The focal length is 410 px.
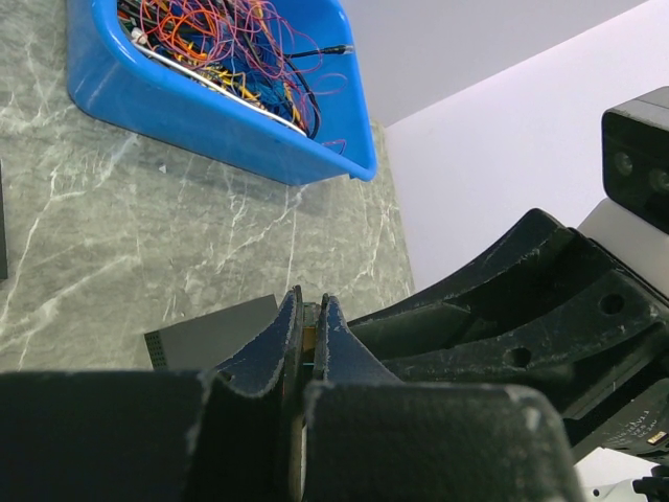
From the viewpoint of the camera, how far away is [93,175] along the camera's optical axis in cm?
37.7

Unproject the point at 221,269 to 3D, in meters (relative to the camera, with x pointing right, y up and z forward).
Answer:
(-0.129, -0.018, 0.473)

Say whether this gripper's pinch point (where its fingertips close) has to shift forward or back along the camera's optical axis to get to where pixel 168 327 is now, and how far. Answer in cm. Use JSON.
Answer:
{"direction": "forward", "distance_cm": 22.5}

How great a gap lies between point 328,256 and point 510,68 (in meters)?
0.582

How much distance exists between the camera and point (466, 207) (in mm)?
874

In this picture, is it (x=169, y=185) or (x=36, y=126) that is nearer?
(x=36, y=126)

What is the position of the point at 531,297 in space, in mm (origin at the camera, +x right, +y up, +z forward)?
(84, -18, 171)

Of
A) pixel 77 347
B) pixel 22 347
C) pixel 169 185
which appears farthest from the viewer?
pixel 169 185

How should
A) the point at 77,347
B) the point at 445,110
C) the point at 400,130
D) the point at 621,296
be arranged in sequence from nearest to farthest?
the point at 621,296 < the point at 77,347 < the point at 445,110 < the point at 400,130

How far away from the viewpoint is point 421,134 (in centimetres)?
95.7

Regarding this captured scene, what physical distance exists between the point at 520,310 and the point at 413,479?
0.537 feet

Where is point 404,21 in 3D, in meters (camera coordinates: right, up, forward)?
(0.120, 0.393, 0.687)

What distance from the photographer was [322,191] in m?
0.694

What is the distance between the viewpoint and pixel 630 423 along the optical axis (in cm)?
15.2

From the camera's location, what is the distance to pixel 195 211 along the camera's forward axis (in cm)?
46.4

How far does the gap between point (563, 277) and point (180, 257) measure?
1.213ft

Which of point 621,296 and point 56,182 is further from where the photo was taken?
point 56,182

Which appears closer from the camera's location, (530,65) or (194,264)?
(194,264)

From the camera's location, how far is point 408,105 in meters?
0.940

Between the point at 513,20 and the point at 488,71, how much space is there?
5.49 inches

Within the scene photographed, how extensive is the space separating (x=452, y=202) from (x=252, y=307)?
58.3cm

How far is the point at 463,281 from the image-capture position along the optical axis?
0.559 ft

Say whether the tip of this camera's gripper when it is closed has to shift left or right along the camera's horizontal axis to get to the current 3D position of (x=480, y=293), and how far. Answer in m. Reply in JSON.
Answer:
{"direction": "right", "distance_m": 0.066}

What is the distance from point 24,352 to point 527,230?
346mm

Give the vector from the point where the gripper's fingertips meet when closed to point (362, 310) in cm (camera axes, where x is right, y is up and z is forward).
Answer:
(5.6, -7.8, 54.9)

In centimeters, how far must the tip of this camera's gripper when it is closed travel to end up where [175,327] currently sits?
27.4

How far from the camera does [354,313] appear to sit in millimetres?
678
